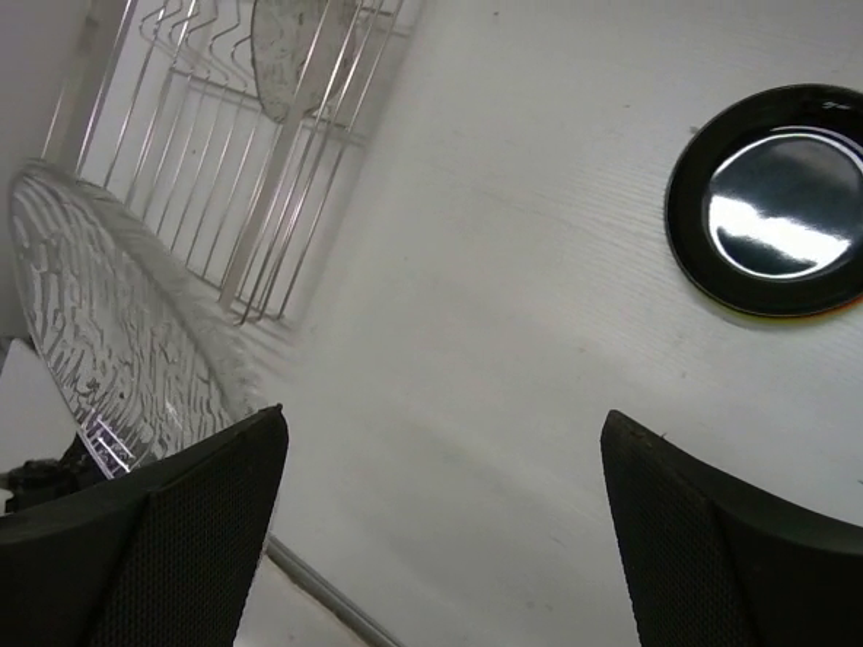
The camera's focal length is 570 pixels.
required lateral move for the black plate located at (798, 193) ... Right.
the black plate located at (798, 193) camera distance ... 0.367 m.
